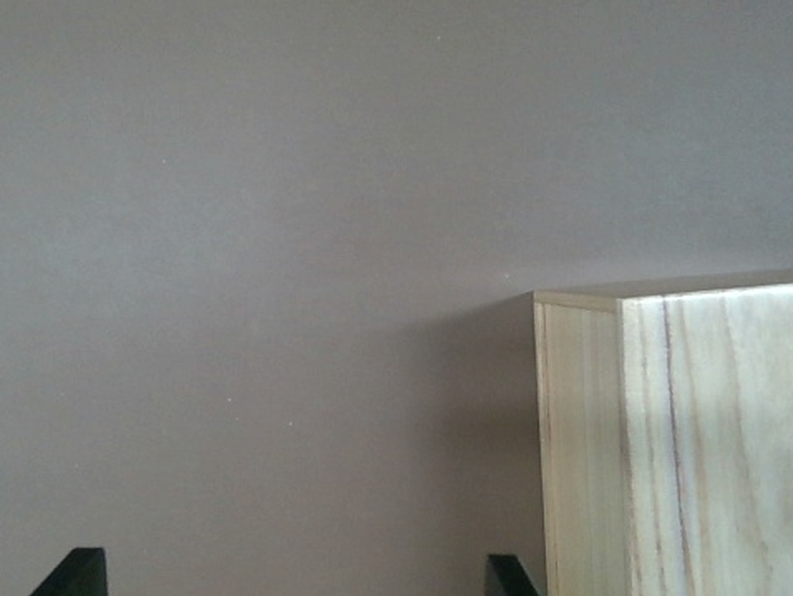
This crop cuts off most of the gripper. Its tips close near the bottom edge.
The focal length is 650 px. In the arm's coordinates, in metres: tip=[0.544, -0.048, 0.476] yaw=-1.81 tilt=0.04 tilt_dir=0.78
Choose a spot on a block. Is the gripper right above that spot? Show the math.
Block: pixel (702, 400)
Going straight down, the gripper lands at: (343, 378)
Error right in the image ≈ 0.246 m
Error up in the image ≈ 0.005 m (measured in the arm's xy plane; from this camera angle, the point appears below the landing spot)
Image right, in the arm's axes = (cos(yaw), sin(yaw)) = (cos(-1.81), sin(-1.81)) = (-0.237, -0.972)
Image up, in the arm's axes = (-sin(yaw), cos(yaw)) = (0.972, -0.237)
Move = error right × image right + error up × image up = 0.246 × (-0.237, -0.972) + 0.005 × (0.972, -0.237) = (-0.053, -0.240) m
Target = tip + move = (0.544, -0.048) + (-0.053, -0.240) = (0.491, -0.288) m
Length of the move = √((-0.053)² + (-0.240)²) = 0.246 m
Lined up (within 0.02 m)? 0.246 ≥ 0.02, so no
